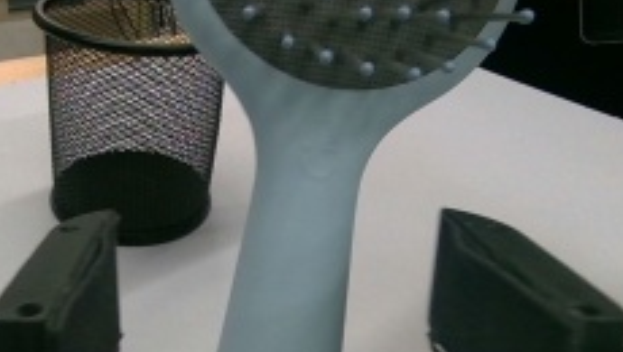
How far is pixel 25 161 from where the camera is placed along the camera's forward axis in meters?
0.315

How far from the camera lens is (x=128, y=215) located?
0.263m

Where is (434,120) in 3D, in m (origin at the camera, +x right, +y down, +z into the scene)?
(0.090, -0.041, 0.472)

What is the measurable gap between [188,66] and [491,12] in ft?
0.504

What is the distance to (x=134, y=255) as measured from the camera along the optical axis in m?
0.263

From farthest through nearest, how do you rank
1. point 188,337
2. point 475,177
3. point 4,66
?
point 4,66
point 475,177
point 188,337

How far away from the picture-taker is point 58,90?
24.4 centimetres

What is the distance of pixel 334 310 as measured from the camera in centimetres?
9.0

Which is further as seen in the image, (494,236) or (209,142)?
(209,142)

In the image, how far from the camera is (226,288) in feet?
0.840

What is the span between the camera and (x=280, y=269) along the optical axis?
8.8cm

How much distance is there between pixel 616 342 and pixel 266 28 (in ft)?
0.228

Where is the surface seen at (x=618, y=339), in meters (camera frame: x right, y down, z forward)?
(0.035, 0.019, 0.073)

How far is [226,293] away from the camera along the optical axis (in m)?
0.253

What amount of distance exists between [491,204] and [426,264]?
0.087m

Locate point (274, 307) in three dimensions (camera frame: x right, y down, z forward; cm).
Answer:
(-0.6, 1.9, 8.6)

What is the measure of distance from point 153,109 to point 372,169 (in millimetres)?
178

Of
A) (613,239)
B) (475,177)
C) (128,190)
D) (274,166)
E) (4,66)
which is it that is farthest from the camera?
(4,66)

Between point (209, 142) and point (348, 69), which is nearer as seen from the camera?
point (348, 69)

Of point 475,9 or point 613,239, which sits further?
point 613,239

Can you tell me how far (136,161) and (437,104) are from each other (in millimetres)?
312

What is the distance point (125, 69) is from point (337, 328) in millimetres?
169

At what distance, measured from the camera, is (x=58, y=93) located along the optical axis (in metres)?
0.245
